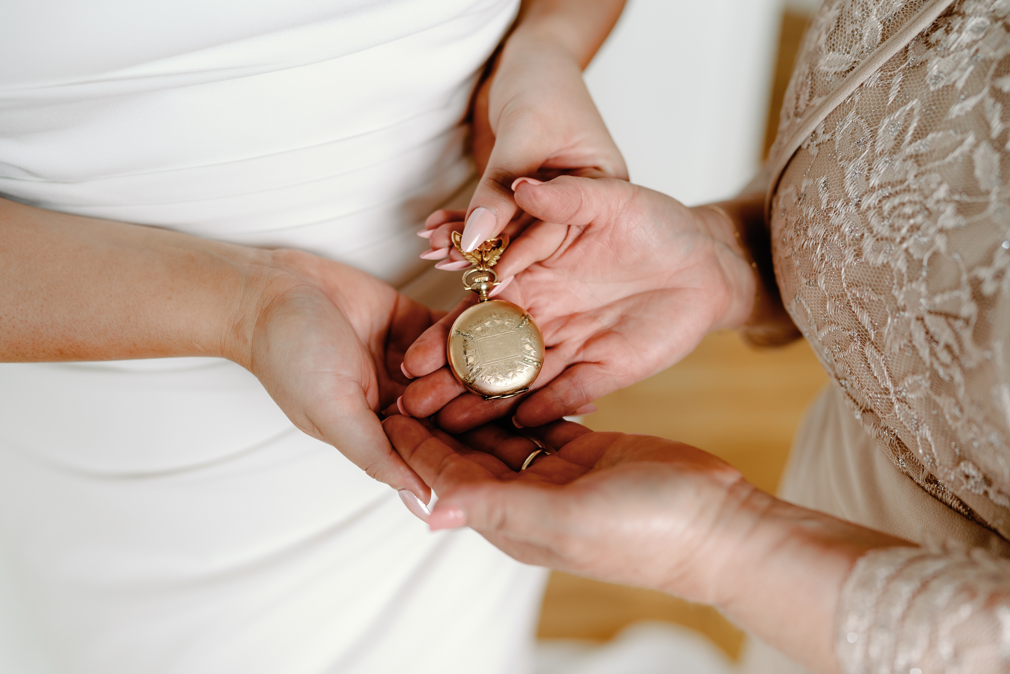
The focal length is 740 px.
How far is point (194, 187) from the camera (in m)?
0.30
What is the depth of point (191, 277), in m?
0.29
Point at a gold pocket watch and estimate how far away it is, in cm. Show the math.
Position in the image: (492, 333)
Edge pixels: (480, 246), (502, 397)
Size in pixels = sqrt((502 - 480)**2 + (397 - 246)**2) = 153 px
Actual size ~ 6.0 cm
Depth = focal length * actual size / size in pixels = 740 * 6.0 / 153 = 29.0 cm
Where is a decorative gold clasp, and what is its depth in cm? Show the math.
Position in the image: (482, 264)
Edge pixels: (478, 300), (484, 242)
Size in pixels = sqrt((484 - 478)**2 + (300 - 242)**2) = 58 px
Actual size ~ 2.4 cm
Depth = focal length * actual size / size in pixels = 740 * 2.4 / 58 = 30.6 cm
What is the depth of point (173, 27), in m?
0.26
